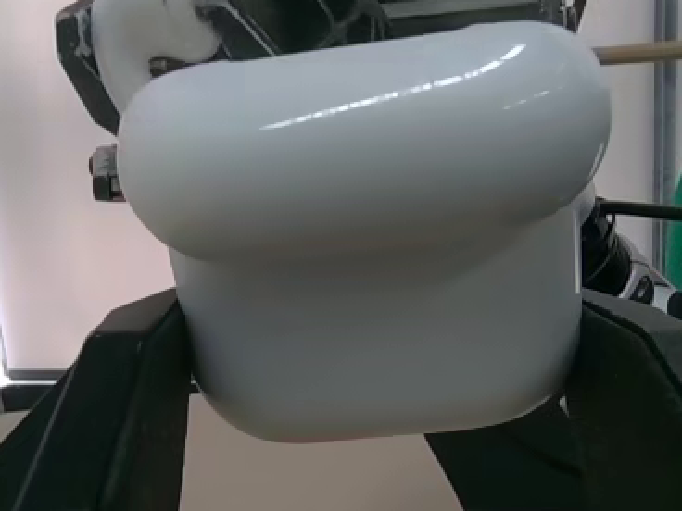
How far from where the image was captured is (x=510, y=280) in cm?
8.7

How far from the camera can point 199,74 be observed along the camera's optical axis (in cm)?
8.0

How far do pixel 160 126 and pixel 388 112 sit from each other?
24mm

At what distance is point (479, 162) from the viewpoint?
0.07m

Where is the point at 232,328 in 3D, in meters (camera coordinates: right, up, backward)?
(-0.014, -0.009, -0.091)

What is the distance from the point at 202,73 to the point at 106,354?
0.03 meters

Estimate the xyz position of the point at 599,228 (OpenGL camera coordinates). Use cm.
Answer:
(10.1, 1.0, -28.9)

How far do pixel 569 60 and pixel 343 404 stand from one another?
4.9 centimetres

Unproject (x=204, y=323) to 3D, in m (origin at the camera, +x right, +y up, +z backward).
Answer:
(-0.017, -0.009, -0.092)

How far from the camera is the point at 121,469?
62mm

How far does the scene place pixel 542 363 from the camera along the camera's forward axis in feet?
0.29

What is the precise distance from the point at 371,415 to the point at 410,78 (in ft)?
0.14

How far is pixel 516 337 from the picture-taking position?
0.09m

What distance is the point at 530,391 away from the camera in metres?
0.09

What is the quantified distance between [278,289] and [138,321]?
1.8 centimetres

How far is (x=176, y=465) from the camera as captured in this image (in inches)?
3.42

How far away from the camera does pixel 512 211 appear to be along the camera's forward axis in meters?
0.08

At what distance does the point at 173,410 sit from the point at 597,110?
0.06 metres
